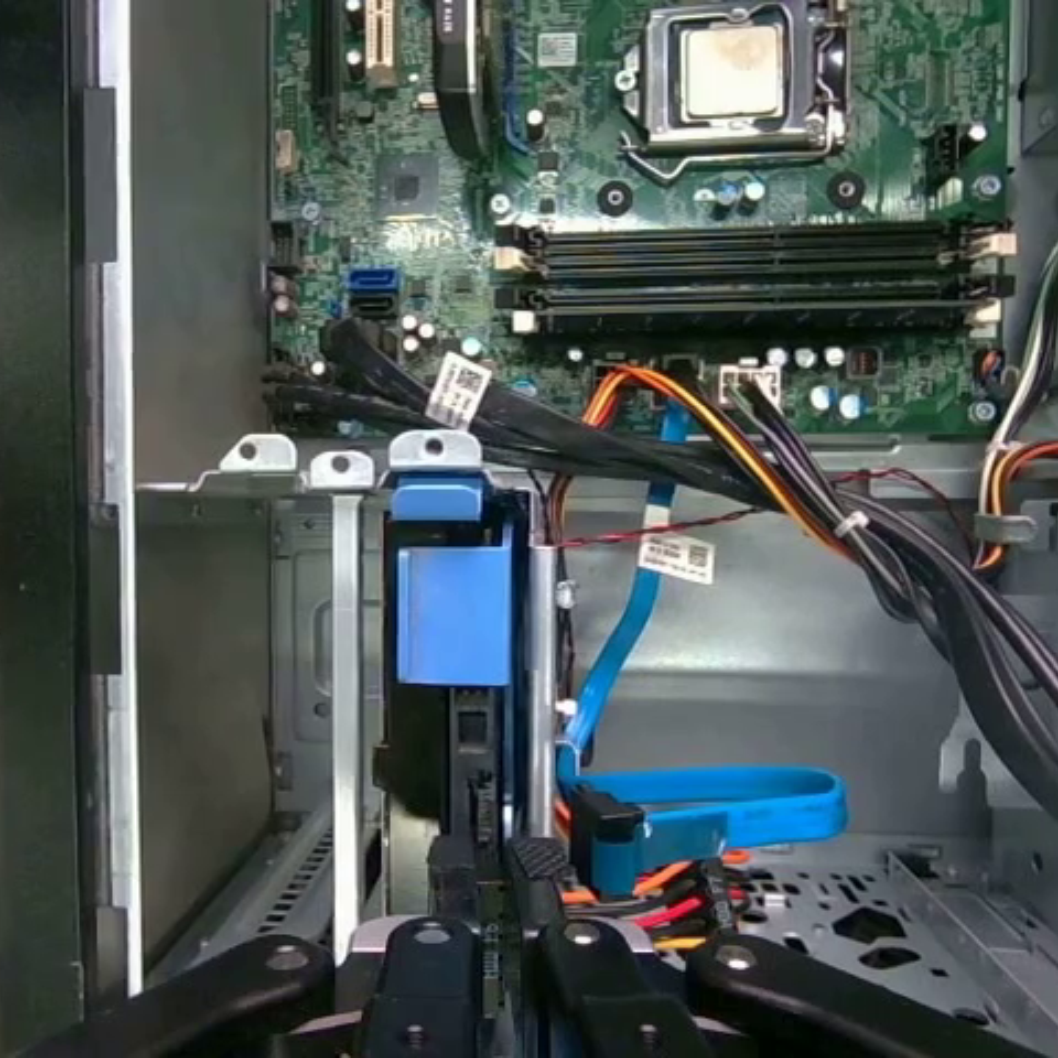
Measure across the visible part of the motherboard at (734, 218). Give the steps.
Real size: about 24.5 cm
Endpoints: (272, 218), (1006, 218)
Size in pixels = 1006 - 272 = 734 px
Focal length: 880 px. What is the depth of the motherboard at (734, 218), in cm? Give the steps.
Depth = focal length * real size / size in pixels = 880 * 24.5 / 734 = 29.4 cm
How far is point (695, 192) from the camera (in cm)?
29.2
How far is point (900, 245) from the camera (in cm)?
27.7
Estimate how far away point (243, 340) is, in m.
0.28
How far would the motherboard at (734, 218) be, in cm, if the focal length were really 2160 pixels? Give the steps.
Depth = focal length * real size / size in pixels = 2160 * 24.5 / 734 = 72.1 cm
